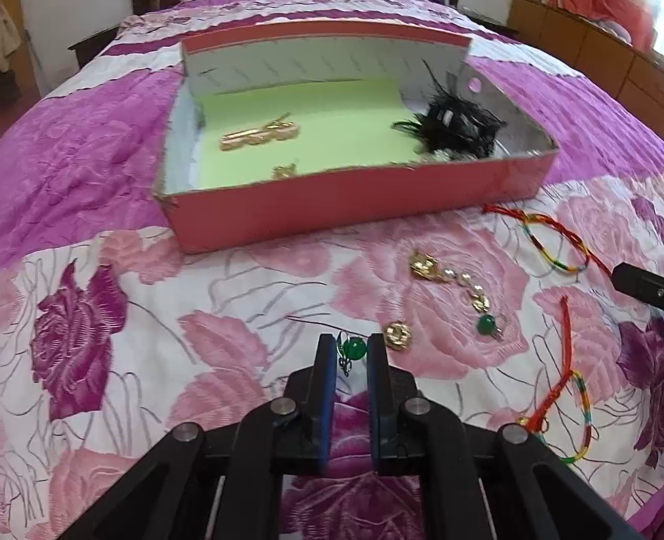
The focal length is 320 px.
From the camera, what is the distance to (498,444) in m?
0.06

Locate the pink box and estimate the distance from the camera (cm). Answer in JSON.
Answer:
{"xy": [355, 198], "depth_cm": 16.5}

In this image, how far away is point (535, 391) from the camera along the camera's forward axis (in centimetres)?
12.6

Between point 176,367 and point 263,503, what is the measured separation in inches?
3.77

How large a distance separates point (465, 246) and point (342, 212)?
0.259 ft

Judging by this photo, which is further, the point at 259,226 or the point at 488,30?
the point at 488,30

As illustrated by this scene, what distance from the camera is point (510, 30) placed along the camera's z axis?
1.34m

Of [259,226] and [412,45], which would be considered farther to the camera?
[412,45]

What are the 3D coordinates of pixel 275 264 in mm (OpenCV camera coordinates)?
(-30, -3, 165)

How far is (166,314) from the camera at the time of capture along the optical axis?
0.14m

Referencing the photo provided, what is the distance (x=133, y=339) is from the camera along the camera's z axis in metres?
0.13

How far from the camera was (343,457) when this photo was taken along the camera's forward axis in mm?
111

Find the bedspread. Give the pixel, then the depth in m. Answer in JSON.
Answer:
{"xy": [114, 352], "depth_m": 0.125}

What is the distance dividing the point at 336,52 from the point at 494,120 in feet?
0.49

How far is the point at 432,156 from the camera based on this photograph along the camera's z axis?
0.758ft

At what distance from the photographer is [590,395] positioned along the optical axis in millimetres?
119

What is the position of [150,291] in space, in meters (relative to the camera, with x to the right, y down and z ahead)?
(-0.095, 0.011, 0.145)

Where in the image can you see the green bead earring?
(353,349)

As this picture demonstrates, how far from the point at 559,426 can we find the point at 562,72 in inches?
38.33

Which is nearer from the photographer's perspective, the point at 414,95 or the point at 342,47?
the point at 342,47
